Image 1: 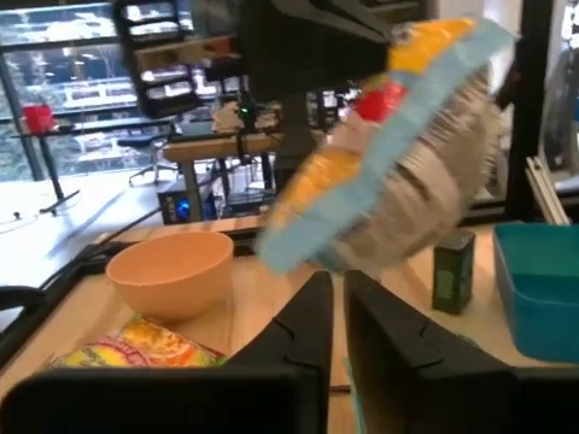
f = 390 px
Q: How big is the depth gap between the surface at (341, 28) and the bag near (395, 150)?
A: 2.8 centimeters.
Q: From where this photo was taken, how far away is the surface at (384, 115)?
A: 14.3 centimeters.
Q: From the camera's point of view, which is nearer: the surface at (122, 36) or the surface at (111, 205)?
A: The surface at (122, 36).
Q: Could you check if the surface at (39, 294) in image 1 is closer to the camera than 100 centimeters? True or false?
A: True.
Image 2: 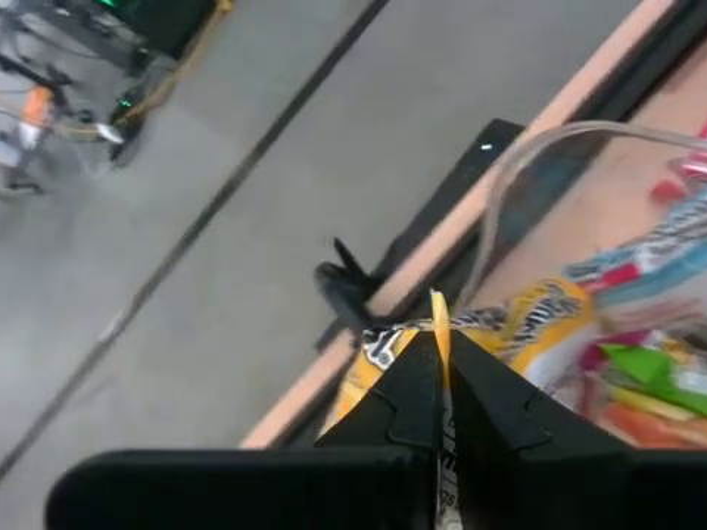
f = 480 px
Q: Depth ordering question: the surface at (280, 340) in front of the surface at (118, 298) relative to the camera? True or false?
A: True.
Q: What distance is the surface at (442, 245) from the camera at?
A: 26.9 centimeters.
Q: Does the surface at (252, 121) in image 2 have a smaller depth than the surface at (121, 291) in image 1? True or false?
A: False.
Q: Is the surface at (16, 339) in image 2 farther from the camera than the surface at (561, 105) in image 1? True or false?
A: True.
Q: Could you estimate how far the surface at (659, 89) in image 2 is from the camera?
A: 23.6 centimeters.
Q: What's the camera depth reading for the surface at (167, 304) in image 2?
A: 193.1 centimeters.
